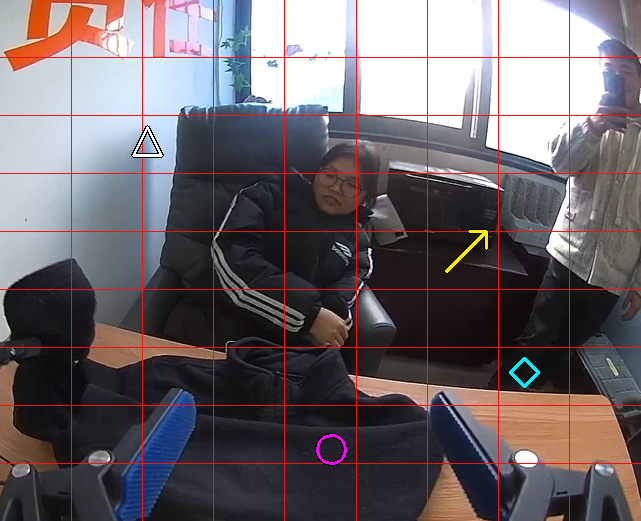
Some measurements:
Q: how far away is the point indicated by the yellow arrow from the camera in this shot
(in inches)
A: 50.1
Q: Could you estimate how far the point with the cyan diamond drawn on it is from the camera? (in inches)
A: 42.1
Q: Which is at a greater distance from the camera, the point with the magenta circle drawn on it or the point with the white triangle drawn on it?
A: point with the white triangle drawn on it
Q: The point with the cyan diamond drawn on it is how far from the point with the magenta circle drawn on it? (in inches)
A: 45.5
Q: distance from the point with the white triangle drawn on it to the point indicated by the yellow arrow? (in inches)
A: 58.1
